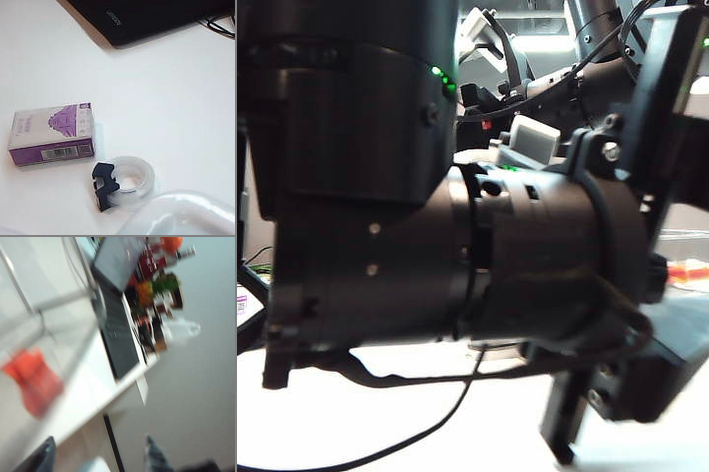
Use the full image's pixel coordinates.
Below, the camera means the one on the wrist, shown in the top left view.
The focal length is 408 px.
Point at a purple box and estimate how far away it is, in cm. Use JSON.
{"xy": [51, 134], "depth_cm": 36.3}
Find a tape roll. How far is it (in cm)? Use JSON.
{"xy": [125, 177], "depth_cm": 34.0}
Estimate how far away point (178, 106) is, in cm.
42.2
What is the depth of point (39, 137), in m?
0.36
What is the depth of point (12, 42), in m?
0.57
